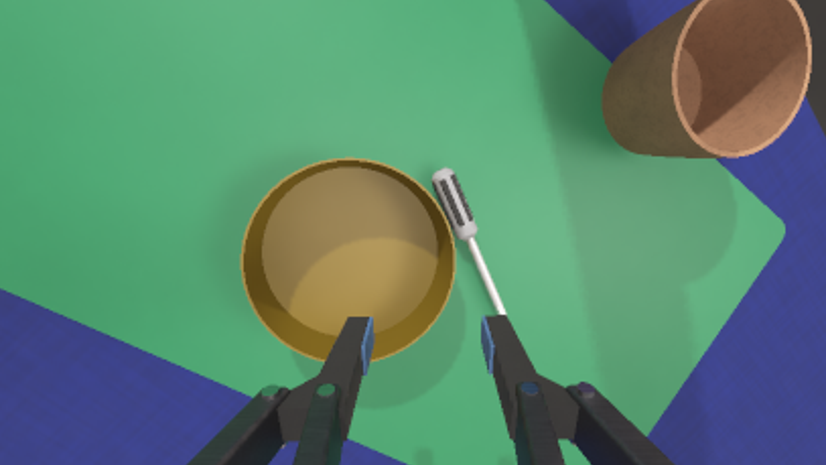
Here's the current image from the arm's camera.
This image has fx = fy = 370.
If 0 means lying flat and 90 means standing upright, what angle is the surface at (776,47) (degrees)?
87°
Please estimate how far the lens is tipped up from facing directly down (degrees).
12°
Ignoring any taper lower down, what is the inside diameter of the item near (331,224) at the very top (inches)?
4.1 inches
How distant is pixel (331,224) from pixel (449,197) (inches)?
2.7 inches
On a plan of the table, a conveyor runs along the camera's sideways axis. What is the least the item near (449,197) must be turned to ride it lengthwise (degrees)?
65°
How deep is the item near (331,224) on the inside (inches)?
1.2 inches
